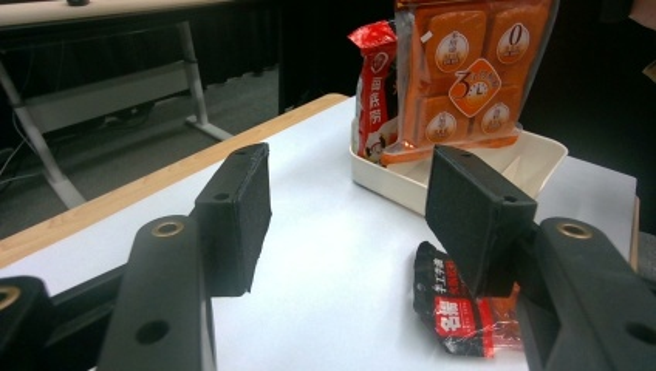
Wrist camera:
Prompt: is the small packet at (x=461, y=314) behind the tray at (x=534, y=158) depth-wise
(Y/N)
Response: N

Prompt: how far away is the point at (x=243, y=47) from the camera in this shot
Give it in centimetres.
Response: 248.3 centimeters

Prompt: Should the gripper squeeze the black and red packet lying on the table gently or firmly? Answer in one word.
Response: Gently

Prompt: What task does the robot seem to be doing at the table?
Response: Putting packaged snacks into a container

Prompt: distance camera the bag at (x=464, y=70)
Give it in centimetres.
Response: 35.6 centimeters

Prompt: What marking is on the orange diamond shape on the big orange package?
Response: It has a large number 3 beside a clock-like design.

